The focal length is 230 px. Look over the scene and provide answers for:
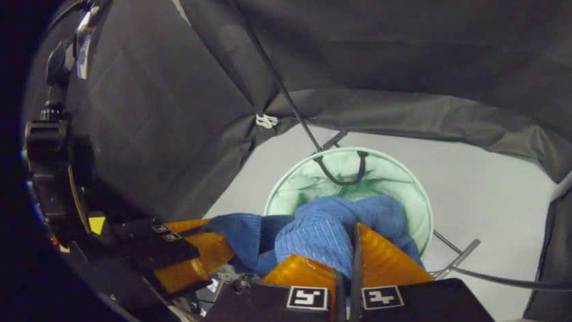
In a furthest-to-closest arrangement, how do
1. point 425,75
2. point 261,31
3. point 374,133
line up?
1. point 374,133
2. point 261,31
3. point 425,75

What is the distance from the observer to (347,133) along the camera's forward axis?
1.124 metres

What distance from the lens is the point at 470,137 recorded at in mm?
793

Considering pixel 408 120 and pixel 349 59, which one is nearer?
pixel 349 59

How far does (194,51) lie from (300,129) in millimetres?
694

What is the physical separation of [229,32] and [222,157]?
0.716 metres

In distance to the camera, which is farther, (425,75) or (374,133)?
(374,133)

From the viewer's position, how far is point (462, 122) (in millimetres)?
764

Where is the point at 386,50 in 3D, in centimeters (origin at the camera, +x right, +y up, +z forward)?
(30.8, 41.0, 57.0)

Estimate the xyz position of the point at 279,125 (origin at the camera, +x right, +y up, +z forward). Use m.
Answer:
(-0.038, 0.208, 1.148)

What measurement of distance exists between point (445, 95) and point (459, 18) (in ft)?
1.344

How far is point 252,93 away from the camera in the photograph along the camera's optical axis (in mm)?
1038

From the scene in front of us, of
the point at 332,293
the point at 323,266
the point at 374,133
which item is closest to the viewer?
the point at 332,293

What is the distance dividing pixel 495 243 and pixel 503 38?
35.84 inches

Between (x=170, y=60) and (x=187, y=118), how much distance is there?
0.324 metres

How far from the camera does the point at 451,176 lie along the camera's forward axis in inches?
31.45

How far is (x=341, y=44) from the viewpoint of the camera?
622 millimetres

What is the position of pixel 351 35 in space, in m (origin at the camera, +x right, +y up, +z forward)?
(0.184, 0.452, 0.569)

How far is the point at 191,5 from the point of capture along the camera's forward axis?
2.109 feet

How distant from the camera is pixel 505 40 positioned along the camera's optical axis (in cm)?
28.5

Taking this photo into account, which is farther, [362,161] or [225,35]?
[225,35]

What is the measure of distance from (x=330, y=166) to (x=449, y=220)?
27.04 inches

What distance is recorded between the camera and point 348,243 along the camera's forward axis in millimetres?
113
